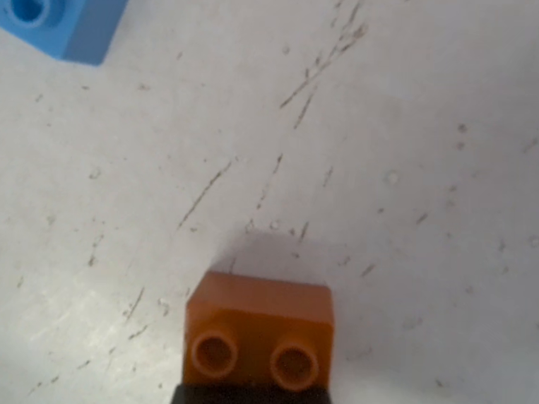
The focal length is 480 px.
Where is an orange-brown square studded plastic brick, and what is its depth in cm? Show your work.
Location: (261, 325)
Edge pixels: (185, 326), (333, 336)
Span in the image = √((333 - 185)² + (336 - 326)²) = 148 px
Actual span ≈ 3.0 cm
Depth = focal length · actual span / span in the image = 480 · 3.0 / 148 = 9.7 cm
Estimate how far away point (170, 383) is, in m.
0.125
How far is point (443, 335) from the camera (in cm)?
11.4
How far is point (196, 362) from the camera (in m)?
0.095
